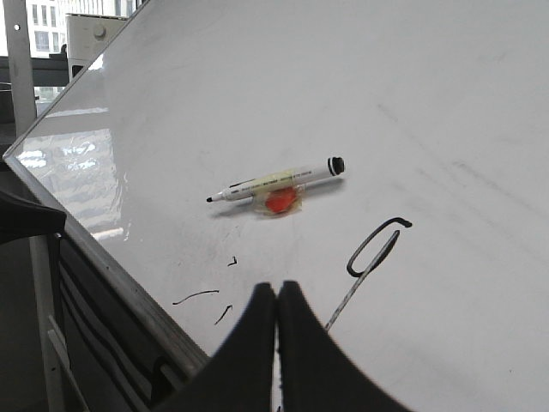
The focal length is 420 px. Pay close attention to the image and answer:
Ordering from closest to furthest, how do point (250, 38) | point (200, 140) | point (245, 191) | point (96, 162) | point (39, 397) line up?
point (245, 191) → point (200, 140) → point (250, 38) → point (96, 162) → point (39, 397)

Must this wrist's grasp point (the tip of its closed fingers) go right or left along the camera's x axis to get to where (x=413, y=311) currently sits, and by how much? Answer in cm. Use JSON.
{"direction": "right", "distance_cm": 8.3}

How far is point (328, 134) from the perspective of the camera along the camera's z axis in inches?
15.19

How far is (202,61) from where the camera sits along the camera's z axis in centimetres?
60.9

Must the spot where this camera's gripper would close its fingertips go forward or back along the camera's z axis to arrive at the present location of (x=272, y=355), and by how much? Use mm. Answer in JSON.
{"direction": "back", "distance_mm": 39}

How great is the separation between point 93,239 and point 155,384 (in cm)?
20.7

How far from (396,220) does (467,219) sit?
47 millimetres

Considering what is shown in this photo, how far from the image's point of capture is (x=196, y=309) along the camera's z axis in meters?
0.354

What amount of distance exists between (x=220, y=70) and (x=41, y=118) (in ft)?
1.581

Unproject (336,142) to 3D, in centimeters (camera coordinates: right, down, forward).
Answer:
(5.3, -4.9, 37.5)

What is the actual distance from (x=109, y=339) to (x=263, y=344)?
18.73 inches

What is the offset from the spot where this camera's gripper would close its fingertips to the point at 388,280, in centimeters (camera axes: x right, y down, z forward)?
(7.3, 2.3, 16.2)

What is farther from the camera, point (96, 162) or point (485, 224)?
point (96, 162)

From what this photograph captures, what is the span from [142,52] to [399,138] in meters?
0.576

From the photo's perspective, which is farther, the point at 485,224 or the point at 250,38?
the point at 250,38

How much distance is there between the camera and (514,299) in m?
0.237

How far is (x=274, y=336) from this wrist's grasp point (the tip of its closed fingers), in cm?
3.4

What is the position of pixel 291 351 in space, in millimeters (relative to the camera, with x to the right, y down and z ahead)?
(2, 29, 78)

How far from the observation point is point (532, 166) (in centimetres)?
27.1

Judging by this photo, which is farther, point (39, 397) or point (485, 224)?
point (39, 397)

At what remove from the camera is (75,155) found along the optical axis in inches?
26.31

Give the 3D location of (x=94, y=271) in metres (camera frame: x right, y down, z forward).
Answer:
(-0.201, 0.082, 0.463)

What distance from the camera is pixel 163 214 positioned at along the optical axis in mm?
460

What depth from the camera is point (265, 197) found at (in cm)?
37.2

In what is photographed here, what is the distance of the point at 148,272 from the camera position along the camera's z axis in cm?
41.5

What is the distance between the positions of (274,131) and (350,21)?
0.153 meters

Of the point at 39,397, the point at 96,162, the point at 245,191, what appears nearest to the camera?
the point at 245,191
